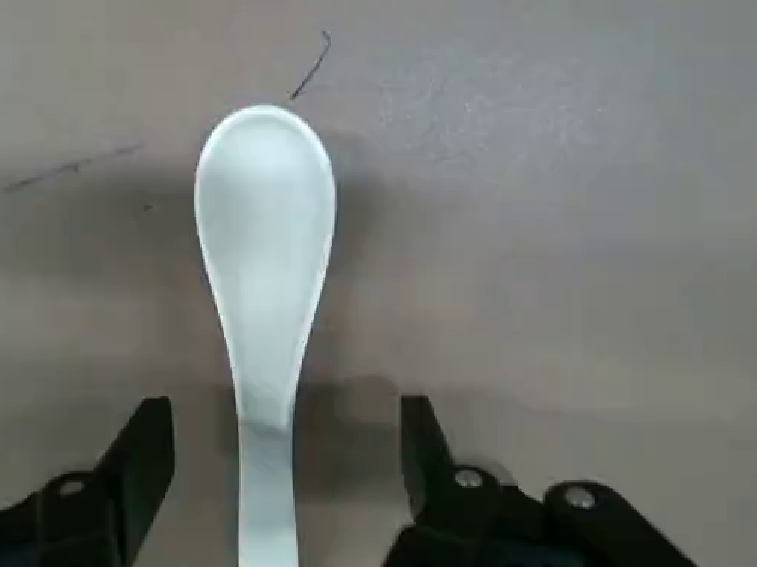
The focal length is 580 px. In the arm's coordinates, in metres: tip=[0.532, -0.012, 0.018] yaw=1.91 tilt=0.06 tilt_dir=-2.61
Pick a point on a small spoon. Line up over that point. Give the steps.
Small spoon: pixel (265, 192)
Spot straight below the gripper: (290, 416)
Gap right in the picture ≈ -0.005 m
Gap up in the picture ≈ 0.060 m
Picture right, in the arm's axes = (cos(yaw), sin(yaw)) = (cos(1.91), sin(1.91)) = (-0.333, 0.943)
Picture up, in the arm's axes = (-sin(yaw), cos(yaw)) = (-0.943, -0.333)
Move = gap right × picture right + gap up × picture up = -0.005 × (-0.333, 0.943) + 0.060 × (-0.943, -0.333) = (-0.055, -0.025) m
New position = tip + move = (0.532, -0.012) + (-0.055, -0.025) = (0.477, -0.037) m
Length of the move = √((-0.055)² + (-0.025)²) = 0.060 m
Lined up before moving (within 0.02 m)? 0.060 ≥ 0.02, so no
